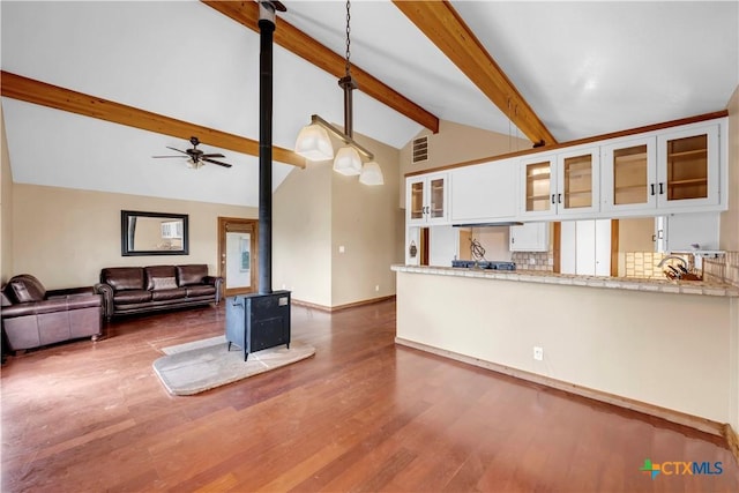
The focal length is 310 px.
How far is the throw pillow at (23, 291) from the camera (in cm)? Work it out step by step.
Edges: (12, 282), (30, 302)
Real size ≈ 32.7 cm
Size in the image = √((30 − 12)² + (302 − 282)²) = 27 px
Distance from the camera = focal length × real size / size in the image = 310 × 32.7 / 27 = 375.4 cm
